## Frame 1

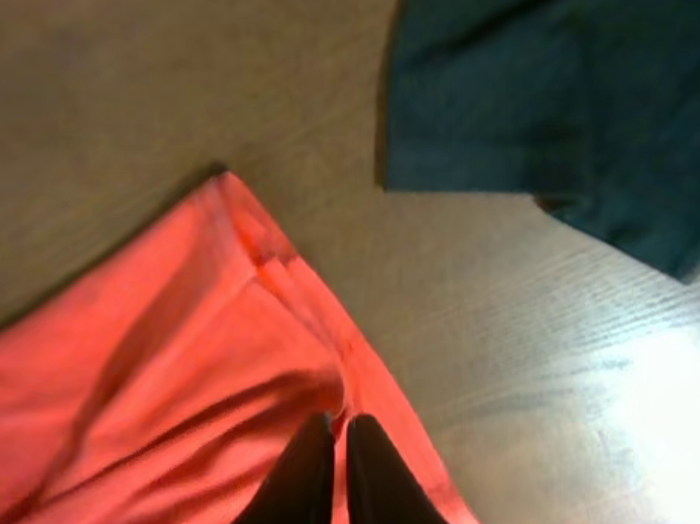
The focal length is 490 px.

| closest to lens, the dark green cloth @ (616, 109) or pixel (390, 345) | dark green cloth @ (616, 109) |
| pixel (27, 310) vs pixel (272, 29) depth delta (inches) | 1.4 |
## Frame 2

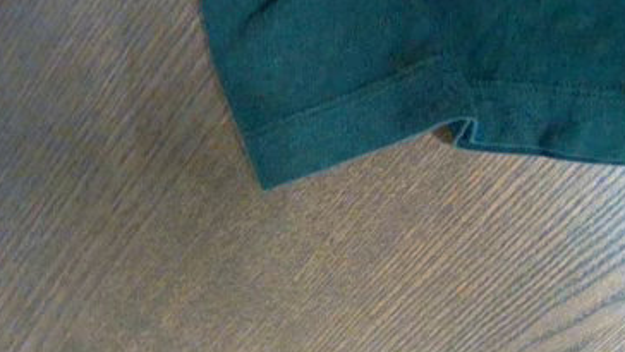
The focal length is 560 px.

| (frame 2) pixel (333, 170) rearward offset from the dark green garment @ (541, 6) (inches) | 1.3 |
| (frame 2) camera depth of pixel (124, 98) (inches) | 9.5 |
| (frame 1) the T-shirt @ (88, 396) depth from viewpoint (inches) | 10.2 |
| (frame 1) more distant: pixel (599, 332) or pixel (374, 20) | pixel (599, 332) |
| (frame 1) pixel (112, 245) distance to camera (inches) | 9.4 |
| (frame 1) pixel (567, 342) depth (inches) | 9.8 |
